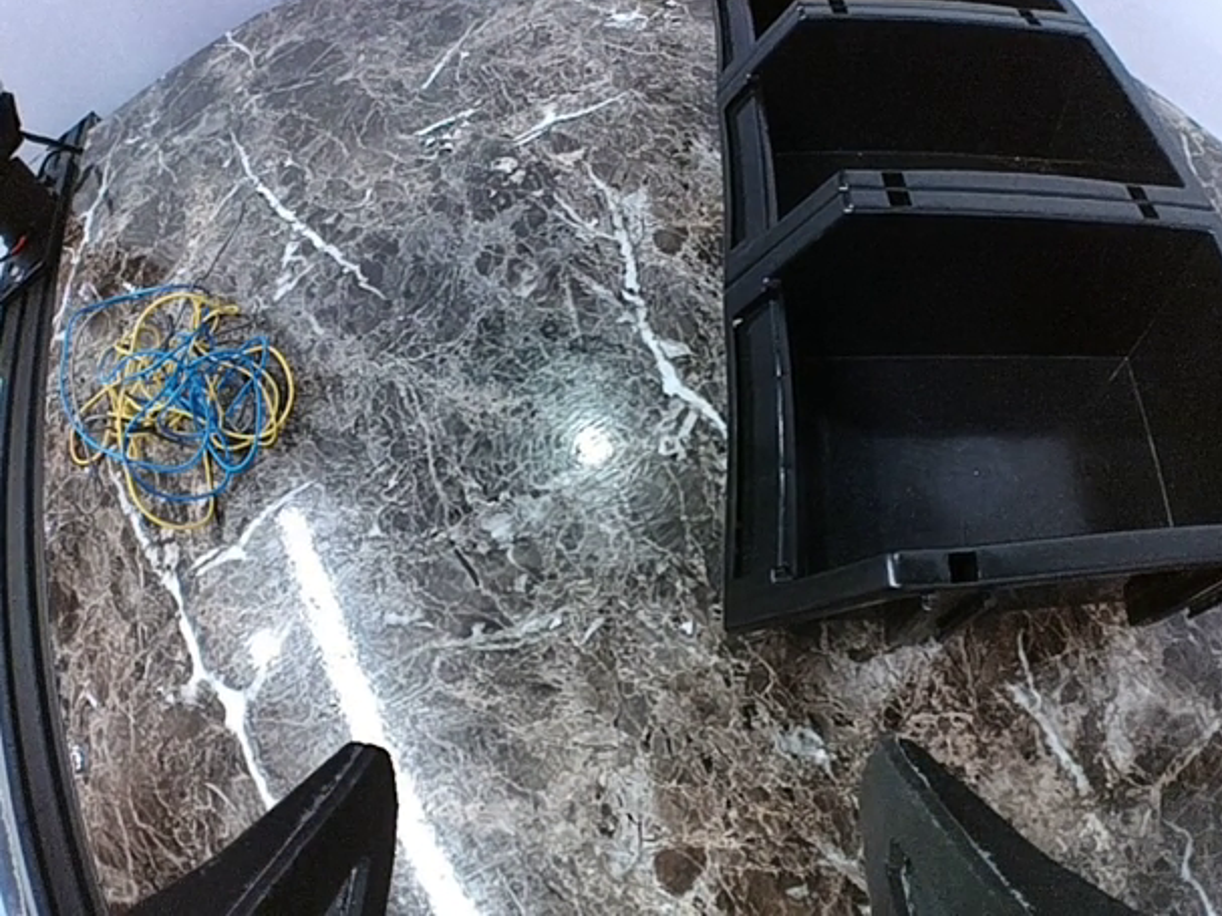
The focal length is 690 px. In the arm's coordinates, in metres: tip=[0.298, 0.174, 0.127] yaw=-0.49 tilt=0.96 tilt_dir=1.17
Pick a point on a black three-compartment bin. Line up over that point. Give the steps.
Black three-compartment bin: at (1009, 373)
Going straight down, the gripper lands at: (680, 784)
Offset right in the image ≈ 0.134 m
Offset up in the image ≈ 0.136 m
Image right, in the arm's axes = (cos(yaw), sin(yaw)) = (cos(-0.49), sin(-0.49)) = (0.882, -0.471)
Image up, in the arm's axes = (-sin(yaw), cos(yaw)) = (0.471, 0.882)
Move = offset right × image right + offset up × image up = 0.134 × (0.882, -0.471) + 0.136 × (0.471, 0.882) = (0.182, 0.057) m
Target = tip + move = (0.298, 0.174) + (0.182, 0.057) = (0.480, 0.231) m
Distance to move = √(0.182² + 0.057²) = 0.191 m
Lined up already (within 0.02 m)? 0.191 ≥ 0.02, so no
